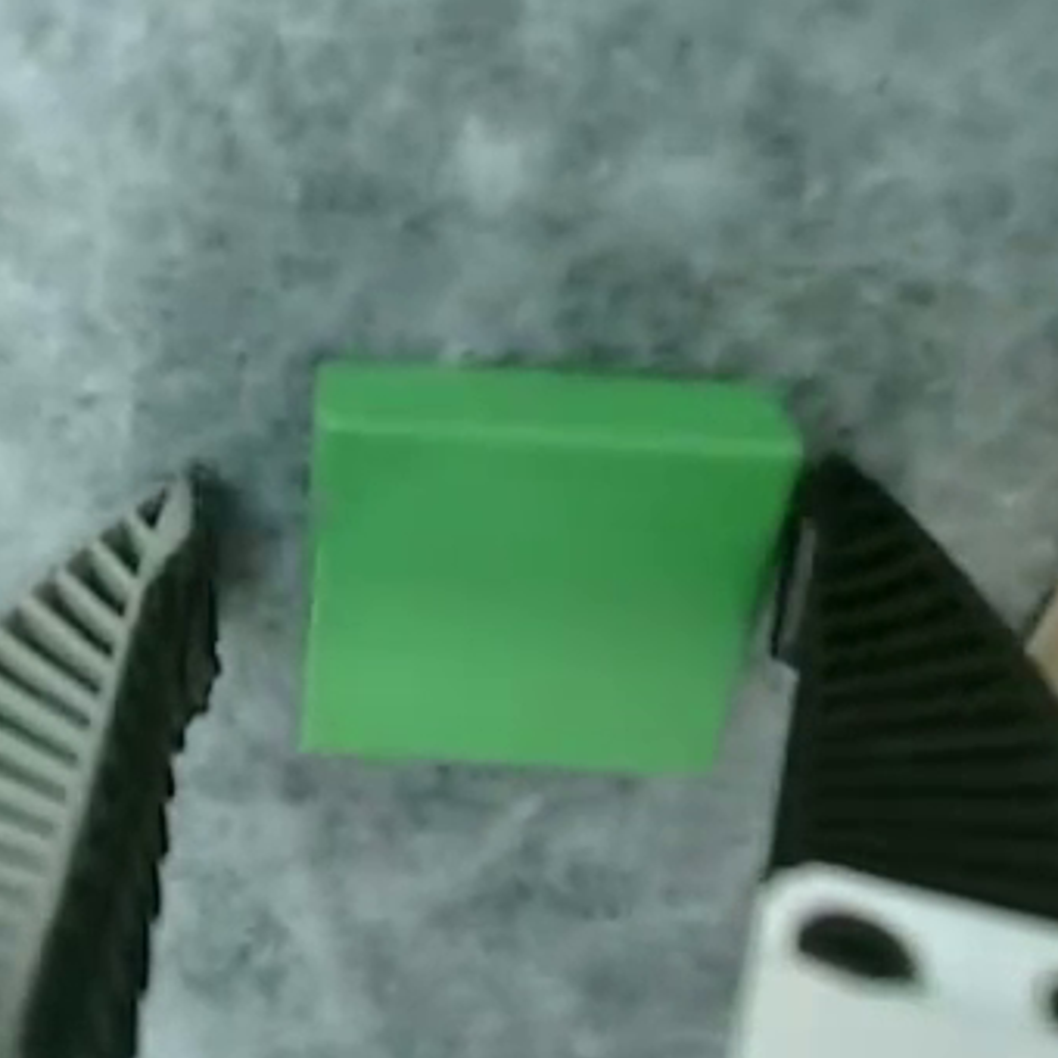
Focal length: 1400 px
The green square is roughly 3.4 cm across.
